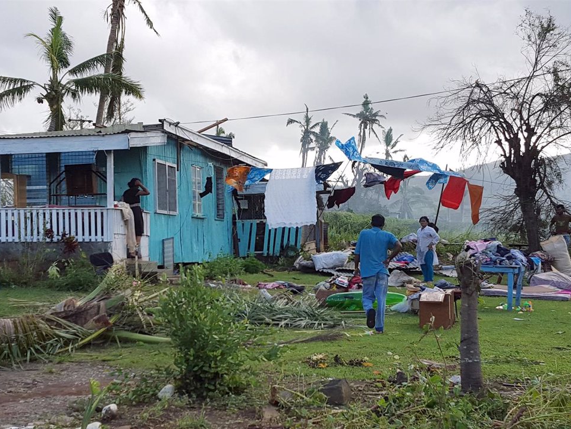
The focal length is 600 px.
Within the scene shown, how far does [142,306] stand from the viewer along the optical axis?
7.31 metres

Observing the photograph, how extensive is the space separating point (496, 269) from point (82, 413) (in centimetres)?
745

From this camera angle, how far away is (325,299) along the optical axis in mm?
9668

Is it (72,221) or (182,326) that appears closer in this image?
(182,326)

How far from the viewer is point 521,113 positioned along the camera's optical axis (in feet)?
54.2

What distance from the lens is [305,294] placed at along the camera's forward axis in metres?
10.9

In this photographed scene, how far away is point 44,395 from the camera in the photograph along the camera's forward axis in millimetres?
4957

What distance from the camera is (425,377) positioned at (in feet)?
14.0

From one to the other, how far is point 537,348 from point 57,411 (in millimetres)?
4860

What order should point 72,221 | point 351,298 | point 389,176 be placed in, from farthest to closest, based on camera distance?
point 389,176
point 72,221
point 351,298

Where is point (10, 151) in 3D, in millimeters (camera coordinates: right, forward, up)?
(-5766, 12440, 1315)

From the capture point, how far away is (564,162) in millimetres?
17665

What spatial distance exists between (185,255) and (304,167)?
3.99m

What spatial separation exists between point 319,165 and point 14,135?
789cm

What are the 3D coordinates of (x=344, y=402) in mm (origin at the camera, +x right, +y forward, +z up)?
(420, 4310, -1337)

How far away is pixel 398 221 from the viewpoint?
49633 millimetres

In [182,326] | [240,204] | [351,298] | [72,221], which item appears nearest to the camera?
[182,326]

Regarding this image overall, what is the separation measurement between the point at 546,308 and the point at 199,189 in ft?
33.0

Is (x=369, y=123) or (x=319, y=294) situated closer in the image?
(x=319, y=294)

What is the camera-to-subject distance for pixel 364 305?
26.0 feet

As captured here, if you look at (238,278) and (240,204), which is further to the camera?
(240,204)

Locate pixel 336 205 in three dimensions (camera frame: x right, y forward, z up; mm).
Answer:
(1545, 18440, 281)

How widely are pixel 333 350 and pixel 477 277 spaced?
8.38 ft
